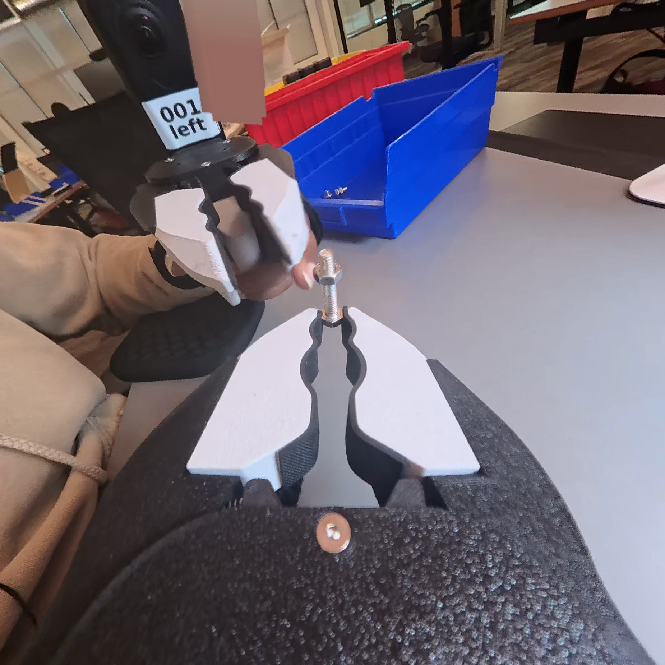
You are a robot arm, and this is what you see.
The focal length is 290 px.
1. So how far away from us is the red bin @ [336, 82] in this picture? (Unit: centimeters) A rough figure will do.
65 cm
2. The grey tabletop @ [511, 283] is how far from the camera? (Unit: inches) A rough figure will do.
10 in
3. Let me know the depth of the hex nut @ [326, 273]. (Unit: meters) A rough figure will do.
0.11 m
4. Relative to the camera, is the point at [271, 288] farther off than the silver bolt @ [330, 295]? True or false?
true
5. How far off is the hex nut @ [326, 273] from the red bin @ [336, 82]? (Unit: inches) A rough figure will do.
30 in
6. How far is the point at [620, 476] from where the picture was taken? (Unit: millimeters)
143 mm
